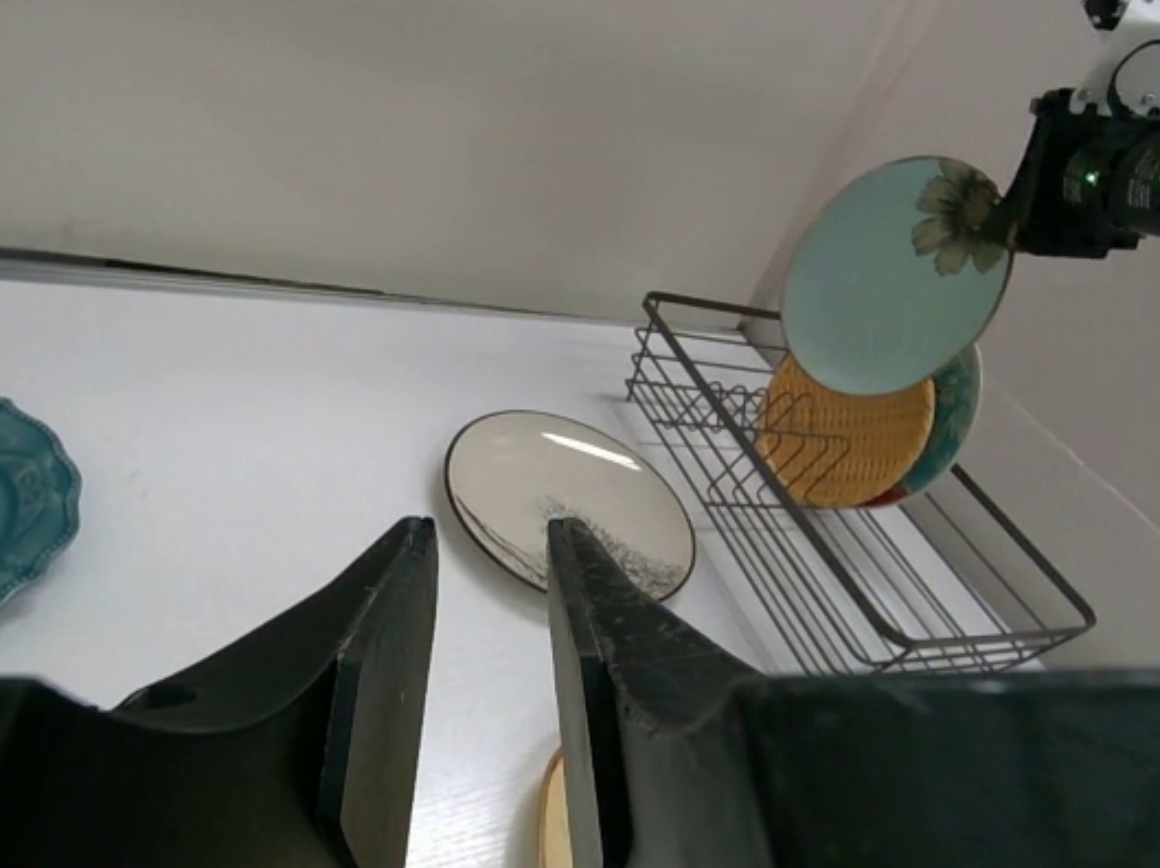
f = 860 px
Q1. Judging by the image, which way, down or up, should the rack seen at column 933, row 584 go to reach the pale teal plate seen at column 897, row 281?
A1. up

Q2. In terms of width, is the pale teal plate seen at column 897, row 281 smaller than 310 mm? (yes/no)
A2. yes

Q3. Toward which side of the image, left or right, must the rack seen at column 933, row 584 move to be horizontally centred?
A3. left

